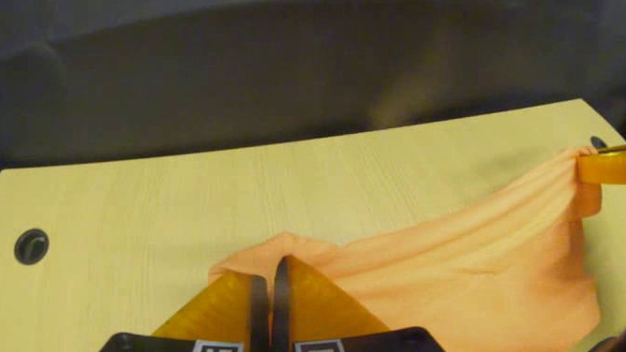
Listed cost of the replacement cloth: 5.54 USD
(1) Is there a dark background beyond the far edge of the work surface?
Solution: Yes, a dark background is visible beyond the far edge.
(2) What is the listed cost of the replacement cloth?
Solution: 5.54 USD
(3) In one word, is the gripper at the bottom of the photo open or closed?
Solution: Closed.
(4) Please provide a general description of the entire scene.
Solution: A piece of orange fabric lies on a pale wooden surface, with its upper right corner held by another orange-tipped tool at the right edge. A gripper with amber-coloured fingers is positioned at the near edge of the fabric. A dark covering fills the background.
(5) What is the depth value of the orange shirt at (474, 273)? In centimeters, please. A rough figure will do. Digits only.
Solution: 23
